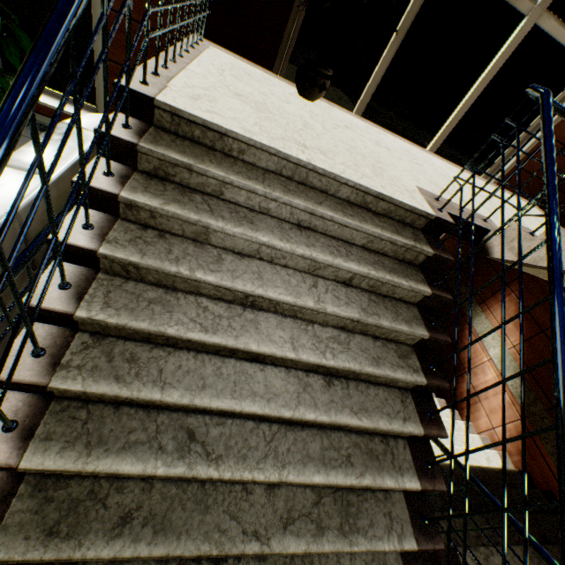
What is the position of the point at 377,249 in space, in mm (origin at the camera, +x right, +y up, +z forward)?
(770, 268, 2291)

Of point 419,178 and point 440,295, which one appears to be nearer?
point 440,295

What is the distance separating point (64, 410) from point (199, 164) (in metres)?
1.53

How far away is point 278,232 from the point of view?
1.94 m

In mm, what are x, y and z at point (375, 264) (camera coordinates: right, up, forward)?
(715, 139, 2168)

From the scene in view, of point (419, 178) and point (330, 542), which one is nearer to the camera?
point (330, 542)

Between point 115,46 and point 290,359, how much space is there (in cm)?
425

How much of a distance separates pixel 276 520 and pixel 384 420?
2.91 feet

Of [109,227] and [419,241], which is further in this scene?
[419,241]

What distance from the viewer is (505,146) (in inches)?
178

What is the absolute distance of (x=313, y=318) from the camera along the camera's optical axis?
198 centimetres

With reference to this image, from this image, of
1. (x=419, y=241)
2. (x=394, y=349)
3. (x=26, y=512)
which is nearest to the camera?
(x=26, y=512)

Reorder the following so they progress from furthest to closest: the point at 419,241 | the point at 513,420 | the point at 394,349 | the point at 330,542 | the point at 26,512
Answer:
the point at 513,420 > the point at 419,241 > the point at 394,349 > the point at 330,542 > the point at 26,512

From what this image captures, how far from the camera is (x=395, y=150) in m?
3.45

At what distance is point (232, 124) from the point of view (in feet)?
6.38

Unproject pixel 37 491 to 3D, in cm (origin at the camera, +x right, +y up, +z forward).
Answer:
(-115, -98, 133)

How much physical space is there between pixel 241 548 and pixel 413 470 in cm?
122

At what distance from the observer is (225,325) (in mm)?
1700

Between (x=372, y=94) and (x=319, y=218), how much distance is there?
10.0 feet

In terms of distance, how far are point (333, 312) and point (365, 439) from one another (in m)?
0.92

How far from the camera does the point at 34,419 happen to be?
135cm

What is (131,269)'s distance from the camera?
5.28 ft

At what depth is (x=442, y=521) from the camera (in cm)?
286
